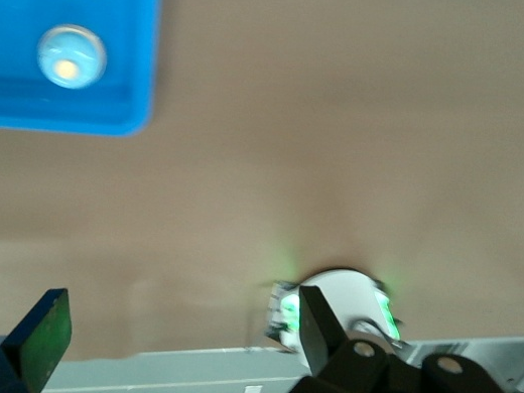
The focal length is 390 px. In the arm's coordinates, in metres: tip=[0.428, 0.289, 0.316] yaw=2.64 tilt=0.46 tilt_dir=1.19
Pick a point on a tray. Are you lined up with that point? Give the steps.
Tray: at (138, 30)
Going straight down, the gripper lands at: (180, 51)
Offset right in the picture ~ -0.042 m
Offset up in the picture ~ 0.026 m
Picture right, in the arm's axes = (cos(yaw), sin(yaw)) = (cos(2.64), sin(2.64)) = (-0.877, 0.481)
Picture up, in the arm's axes = (-sin(yaw), cos(yaw)) = (-0.481, -0.877)
Move = offset right * picture right + offset up * picture up = -0.042 * (-0.877, 0.481) + 0.026 * (-0.481, -0.877) = (0.024, -0.043) m
New position = tip + move = (0.428, 0.289) + (0.024, -0.043) = (0.452, 0.246) m
Distance to move = sqrt(0.024**2 + (-0.043)**2) = 0.049 m
Lined up (within 0.02 m)? 0.049 >= 0.02, so no
